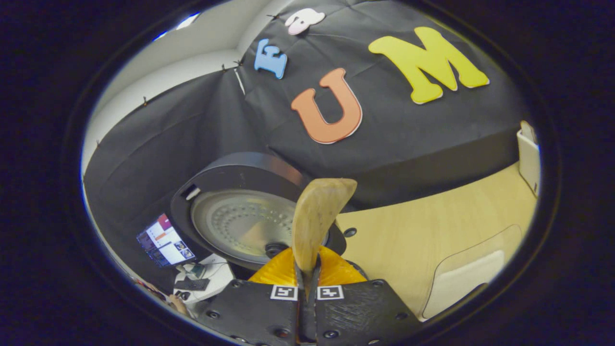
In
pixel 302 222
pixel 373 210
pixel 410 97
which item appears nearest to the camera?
pixel 302 222

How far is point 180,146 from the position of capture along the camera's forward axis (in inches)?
29.28

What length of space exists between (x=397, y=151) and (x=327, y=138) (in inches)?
12.02

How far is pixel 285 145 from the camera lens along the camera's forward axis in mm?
825

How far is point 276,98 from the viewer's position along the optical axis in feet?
2.417

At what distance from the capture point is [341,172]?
69.8cm

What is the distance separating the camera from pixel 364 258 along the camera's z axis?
0.394 metres

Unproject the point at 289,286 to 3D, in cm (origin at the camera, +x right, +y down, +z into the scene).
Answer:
(-0.9, 6.1, 6.9)

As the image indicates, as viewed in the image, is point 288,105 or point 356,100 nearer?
point 356,100

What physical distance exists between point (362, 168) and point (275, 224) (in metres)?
0.526

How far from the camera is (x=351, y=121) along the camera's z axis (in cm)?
55.0

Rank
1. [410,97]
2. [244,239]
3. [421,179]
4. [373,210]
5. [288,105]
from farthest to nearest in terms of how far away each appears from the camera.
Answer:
[288,105] → [373,210] → [421,179] → [410,97] → [244,239]

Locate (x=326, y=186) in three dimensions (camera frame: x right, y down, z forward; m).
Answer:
(0.013, -0.001, 0.090)

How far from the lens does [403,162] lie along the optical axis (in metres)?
0.487

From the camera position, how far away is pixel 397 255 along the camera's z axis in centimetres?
33.2

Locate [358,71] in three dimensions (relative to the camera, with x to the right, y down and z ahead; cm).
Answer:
(19.6, -48.4, 40.9)

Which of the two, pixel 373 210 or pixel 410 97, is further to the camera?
pixel 373 210

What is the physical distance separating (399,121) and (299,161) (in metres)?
0.540

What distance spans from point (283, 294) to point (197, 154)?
1.039 metres

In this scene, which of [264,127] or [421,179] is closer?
[421,179]

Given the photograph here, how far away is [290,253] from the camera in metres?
0.118

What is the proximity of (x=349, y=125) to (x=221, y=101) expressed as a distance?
839 mm

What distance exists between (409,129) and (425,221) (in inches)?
13.48
